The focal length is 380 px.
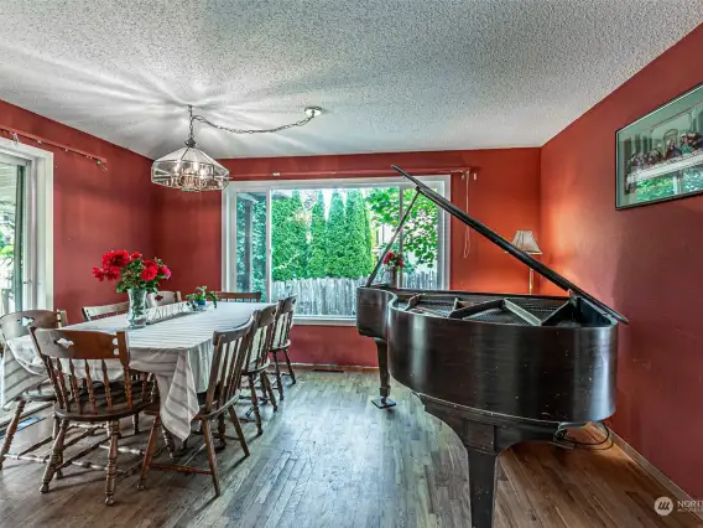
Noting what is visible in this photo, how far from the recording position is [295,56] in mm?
2207

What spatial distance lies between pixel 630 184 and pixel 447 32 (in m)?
1.51

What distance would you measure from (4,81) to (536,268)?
11.3ft

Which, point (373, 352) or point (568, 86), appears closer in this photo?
point (568, 86)

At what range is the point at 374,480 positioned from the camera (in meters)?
2.08

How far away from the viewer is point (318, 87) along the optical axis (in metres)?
2.61

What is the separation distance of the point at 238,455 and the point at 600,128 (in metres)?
3.41

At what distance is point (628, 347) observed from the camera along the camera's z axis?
7.97 ft

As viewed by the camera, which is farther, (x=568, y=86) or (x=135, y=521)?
(x=568, y=86)

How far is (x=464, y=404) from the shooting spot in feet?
4.59

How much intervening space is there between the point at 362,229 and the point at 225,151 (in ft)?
5.78

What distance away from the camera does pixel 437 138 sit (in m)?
3.71

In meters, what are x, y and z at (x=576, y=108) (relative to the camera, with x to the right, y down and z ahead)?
(1.78, -1.23, 2.98)

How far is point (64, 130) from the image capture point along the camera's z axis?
3.31 meters

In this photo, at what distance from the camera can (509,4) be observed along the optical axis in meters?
1.75

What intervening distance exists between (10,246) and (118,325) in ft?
4.77

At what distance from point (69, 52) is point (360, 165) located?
8.83 ft

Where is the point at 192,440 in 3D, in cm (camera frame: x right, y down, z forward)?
(-107, 118, 252)

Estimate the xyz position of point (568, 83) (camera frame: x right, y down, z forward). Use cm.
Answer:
(147, -122, 255)

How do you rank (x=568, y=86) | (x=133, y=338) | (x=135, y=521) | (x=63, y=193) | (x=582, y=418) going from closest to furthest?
1. (x=582, y=418)
2. (x=135, y=521)
3. (x=133, y=338)
4. (x=568, y=86)
5. (x=63, y=193)

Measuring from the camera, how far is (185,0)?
1716mm

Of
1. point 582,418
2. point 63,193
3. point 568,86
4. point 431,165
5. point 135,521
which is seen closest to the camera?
point 582,418

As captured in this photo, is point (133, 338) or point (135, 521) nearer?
point (135, 521)
